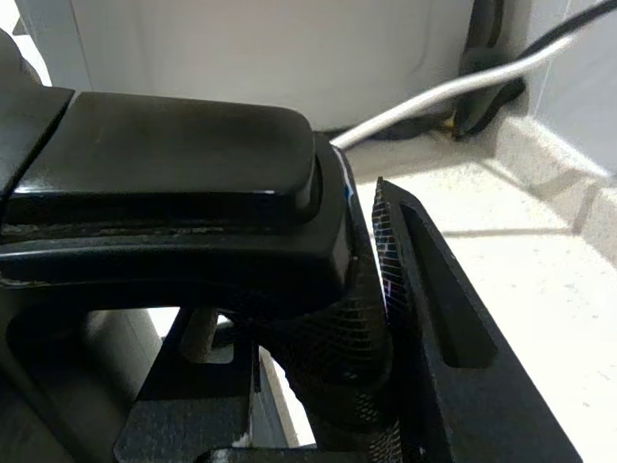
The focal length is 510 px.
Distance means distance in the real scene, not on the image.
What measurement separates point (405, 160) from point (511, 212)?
0.337 ft

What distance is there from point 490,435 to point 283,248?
0.04 metres

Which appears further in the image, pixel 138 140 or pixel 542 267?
pixel 542 267

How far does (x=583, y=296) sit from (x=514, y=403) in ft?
1.05

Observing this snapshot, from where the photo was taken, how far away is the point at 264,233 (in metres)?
0.07

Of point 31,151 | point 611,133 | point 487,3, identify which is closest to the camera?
point 31,151

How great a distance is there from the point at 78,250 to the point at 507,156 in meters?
0.45

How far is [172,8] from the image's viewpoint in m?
0.34

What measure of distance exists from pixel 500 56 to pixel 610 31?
4.27 inches

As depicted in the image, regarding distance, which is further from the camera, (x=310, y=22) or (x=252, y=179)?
(x=310, y=22)

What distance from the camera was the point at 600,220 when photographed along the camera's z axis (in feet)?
1.23

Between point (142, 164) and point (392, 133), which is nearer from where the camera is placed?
point (142, 164)

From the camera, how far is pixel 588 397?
0.29 metres

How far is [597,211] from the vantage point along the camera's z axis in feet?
1.23

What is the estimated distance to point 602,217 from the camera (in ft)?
1.22

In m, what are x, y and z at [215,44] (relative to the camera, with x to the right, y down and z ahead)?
(-0.068, -0.136, 0.369)

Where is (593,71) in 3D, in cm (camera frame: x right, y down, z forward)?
(20.3, -11.4, 37.3)

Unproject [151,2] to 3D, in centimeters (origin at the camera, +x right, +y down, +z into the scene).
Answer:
(-10.5, -15.3, 33.6)

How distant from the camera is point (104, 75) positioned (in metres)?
0.36

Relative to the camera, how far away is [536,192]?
429 mm

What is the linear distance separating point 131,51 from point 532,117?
1.077ft

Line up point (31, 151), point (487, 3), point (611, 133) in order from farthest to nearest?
1. point (487, 3)
2. point (611, 133)
3. point (31, 151)

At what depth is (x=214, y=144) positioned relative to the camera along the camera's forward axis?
0.07 meters
